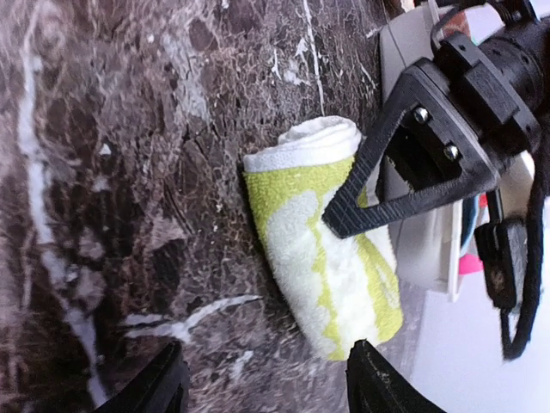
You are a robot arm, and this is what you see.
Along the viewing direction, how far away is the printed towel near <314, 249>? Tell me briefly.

The camera is 0.127 m from the printed towel near <314, 249>.

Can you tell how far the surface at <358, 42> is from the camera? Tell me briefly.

It's roughly 0.248 m from the lens.

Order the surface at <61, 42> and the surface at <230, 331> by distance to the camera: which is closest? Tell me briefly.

The nearer one is the surface at <61, 42>.

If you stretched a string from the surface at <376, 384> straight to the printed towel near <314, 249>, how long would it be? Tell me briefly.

Just about 0.067 m.

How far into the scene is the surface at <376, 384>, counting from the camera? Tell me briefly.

0.067 m.

